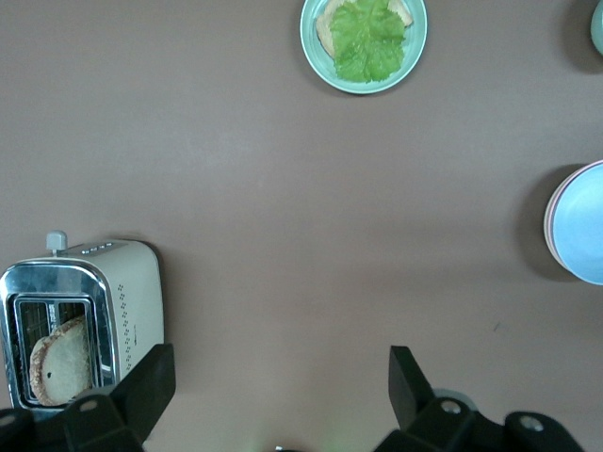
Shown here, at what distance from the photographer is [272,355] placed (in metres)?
0.666

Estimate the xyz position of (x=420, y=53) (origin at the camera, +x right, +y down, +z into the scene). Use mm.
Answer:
(184, -280, 574)

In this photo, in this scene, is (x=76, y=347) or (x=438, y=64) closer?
(x=76, y=347)

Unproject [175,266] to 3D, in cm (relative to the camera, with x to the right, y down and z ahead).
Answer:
(-22.8, 6.4, 64.7)

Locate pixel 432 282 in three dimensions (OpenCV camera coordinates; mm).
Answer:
(227, 93, 644)

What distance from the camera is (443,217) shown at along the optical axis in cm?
62.8

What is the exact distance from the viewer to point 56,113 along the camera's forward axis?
61.4 centimetres

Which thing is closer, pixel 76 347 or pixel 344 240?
pixel 76 347

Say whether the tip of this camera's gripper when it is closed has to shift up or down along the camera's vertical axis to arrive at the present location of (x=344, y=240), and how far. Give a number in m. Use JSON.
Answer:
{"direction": "up", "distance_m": 0.044}

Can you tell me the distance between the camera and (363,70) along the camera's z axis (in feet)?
1.900

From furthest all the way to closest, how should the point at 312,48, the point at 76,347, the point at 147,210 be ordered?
the point at 147,210 > the point at 312,48 > the point at 76,347

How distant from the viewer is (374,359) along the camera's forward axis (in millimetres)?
664

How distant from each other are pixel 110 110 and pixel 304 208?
1.206 ft

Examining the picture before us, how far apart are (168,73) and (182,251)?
30.1 cm

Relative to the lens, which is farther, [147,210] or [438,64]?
[147,210]

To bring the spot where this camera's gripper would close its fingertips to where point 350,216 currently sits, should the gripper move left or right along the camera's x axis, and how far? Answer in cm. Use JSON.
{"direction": "right", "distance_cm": 8.9}

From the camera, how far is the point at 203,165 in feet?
2.041

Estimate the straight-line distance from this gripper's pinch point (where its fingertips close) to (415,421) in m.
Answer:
0.077

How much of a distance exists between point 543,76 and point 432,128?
196 mm

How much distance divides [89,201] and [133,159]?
10.8 cm

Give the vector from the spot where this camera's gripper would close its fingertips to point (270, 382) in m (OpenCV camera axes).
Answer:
(-0.052, 0.220, 0.509)

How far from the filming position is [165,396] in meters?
0.143

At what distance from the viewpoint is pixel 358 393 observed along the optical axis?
0.674 metres

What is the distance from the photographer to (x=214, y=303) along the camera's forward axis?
2.149ft

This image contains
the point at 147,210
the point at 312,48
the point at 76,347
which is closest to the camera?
the point at 76,347

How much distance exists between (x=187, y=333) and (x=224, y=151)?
1.100ft

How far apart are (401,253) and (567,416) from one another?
443 millimetres
